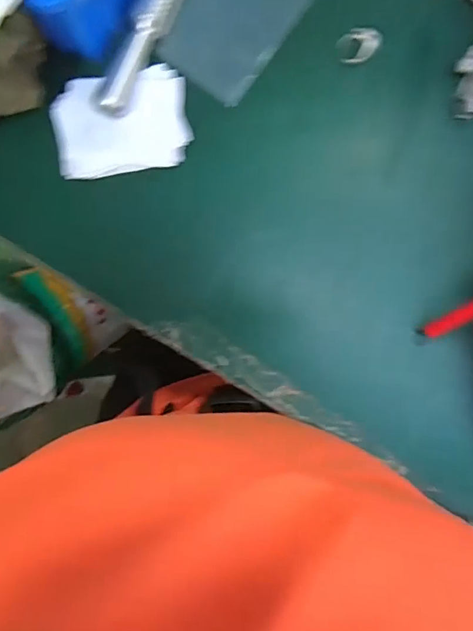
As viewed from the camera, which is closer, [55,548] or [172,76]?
[55,548]

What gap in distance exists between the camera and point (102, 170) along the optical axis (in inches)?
11.87

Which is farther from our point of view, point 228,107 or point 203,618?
point 228,107

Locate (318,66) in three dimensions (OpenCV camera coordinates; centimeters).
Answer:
(5.3, -16.2, 29.8)

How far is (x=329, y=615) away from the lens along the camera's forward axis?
159mm

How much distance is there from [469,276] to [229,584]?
0.238 meters

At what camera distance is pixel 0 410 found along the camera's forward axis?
0.475 metres

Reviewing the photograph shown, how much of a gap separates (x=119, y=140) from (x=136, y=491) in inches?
8.84

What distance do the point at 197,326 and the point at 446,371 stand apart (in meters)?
0.165

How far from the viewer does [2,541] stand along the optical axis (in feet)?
0.478

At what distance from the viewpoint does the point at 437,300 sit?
0.999 feet

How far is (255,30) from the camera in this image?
31.0cm

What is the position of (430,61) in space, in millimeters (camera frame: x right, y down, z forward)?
(124, -163, 299)

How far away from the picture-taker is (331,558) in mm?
180

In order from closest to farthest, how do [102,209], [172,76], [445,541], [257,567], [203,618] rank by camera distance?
[203,618] → [257,567] → [445,541] → [172,76] → [102,209]

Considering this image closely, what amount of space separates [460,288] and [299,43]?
18.9 cm

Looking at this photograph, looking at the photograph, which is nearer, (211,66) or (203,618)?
(203,618)

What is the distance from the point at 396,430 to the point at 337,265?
4.53 inches

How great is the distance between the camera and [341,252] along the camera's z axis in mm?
319

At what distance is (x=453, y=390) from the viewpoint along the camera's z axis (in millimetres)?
308

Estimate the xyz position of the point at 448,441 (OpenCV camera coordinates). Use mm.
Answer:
(136, 81, 309)

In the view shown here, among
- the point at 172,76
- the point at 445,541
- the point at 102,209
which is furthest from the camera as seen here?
the point at 102,209

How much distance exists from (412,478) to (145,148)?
27.5 cm
